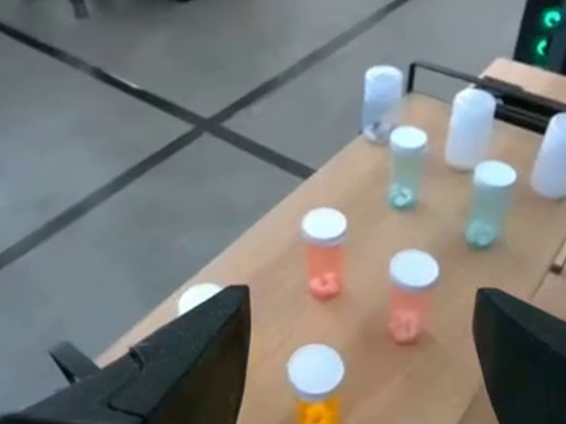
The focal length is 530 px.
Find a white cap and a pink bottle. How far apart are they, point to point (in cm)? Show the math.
White cap: at (315, 369), depth ≈ 24.8 cm
Pink bottle: at (323, 225), depth ≈ 31.8 cm
Difference across the image ≈ 6.7 cm
Depth difference = 31.8 - 24.8 = 7.0 cm
Distance = √(difference across the image² + depth difference²) = √(6.7² + 7.0²) = 9.7 cm
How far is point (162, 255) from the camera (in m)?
1.76
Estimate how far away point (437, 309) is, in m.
0.35
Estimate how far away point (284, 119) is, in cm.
232.7
